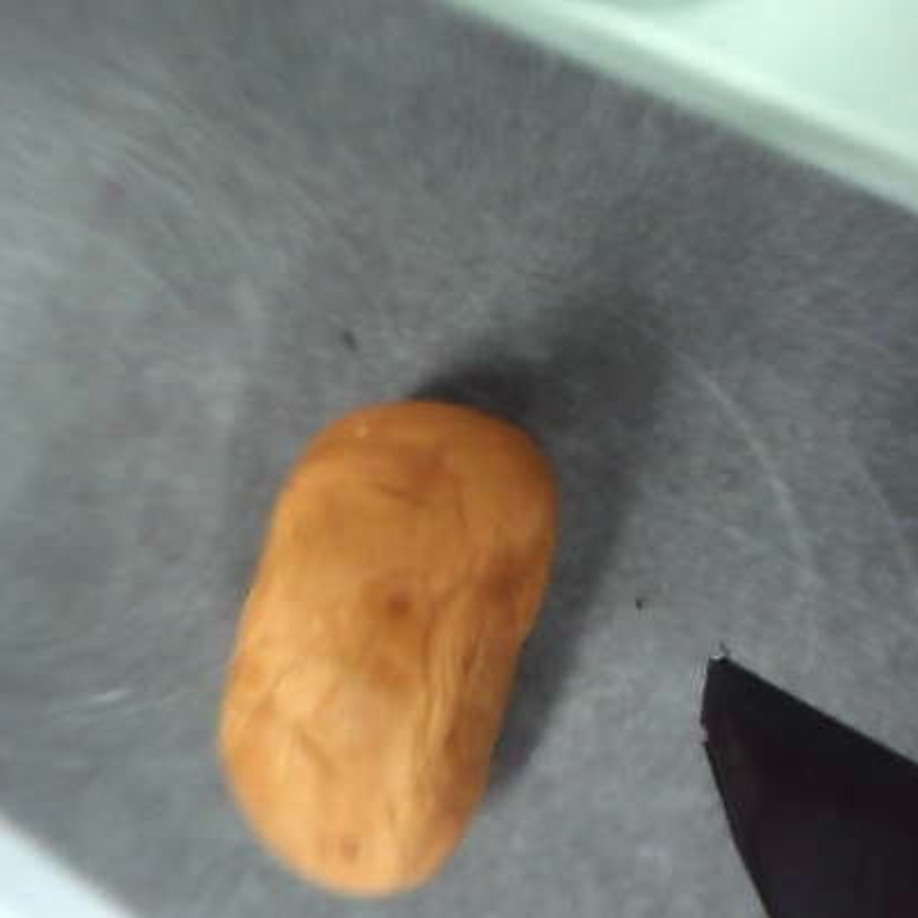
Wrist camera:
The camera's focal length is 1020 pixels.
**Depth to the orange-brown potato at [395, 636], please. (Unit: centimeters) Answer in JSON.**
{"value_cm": 17}

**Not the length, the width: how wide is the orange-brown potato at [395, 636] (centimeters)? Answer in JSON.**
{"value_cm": 5}

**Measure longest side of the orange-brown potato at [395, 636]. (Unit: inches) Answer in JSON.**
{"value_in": 4}

